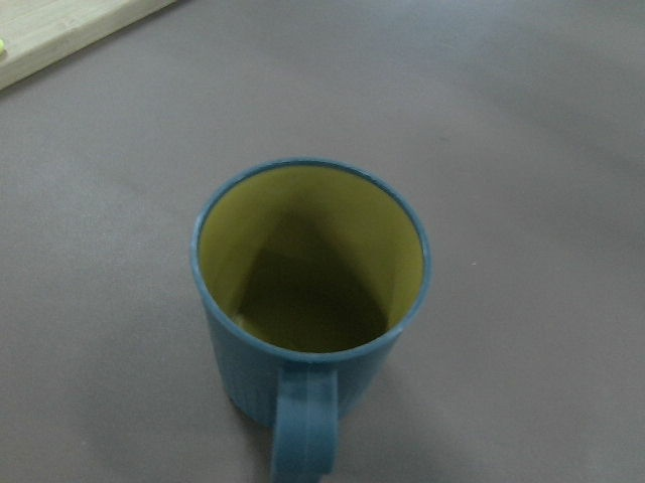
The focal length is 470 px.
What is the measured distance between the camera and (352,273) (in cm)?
22.3

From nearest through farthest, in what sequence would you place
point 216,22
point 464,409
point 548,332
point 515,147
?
point 464,409 < point 548,332 < point 515,147 < point 216,22

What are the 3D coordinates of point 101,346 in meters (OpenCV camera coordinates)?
(-0.107, 0.050, 0.227)

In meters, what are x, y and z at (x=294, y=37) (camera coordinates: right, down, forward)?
(-0.024, -0.179, 0.404)

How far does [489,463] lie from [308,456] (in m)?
0.119

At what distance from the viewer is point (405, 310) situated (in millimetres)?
163

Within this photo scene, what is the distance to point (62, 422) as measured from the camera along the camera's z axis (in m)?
0.205

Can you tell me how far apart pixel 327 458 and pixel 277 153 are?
22.2 cm

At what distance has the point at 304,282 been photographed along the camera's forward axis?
0.789 ft

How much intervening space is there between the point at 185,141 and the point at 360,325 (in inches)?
6.87

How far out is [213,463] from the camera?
20.2 centimetres

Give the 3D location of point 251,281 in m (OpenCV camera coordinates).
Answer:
(-0.035, 0.018, 0.230)

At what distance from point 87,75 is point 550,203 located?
0.343 metres

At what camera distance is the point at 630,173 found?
35.0cm

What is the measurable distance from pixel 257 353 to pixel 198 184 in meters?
0.176

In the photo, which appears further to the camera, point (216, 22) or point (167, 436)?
point (216, 22)

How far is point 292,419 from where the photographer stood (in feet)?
0.449

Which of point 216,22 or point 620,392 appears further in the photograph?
point 216,22

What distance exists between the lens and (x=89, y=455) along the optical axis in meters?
0.198

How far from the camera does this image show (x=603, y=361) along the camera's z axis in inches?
10.00

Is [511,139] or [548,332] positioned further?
[511,139]

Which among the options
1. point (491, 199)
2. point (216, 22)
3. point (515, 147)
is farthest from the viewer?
point (216, 22)

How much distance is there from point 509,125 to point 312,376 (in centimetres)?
30.1
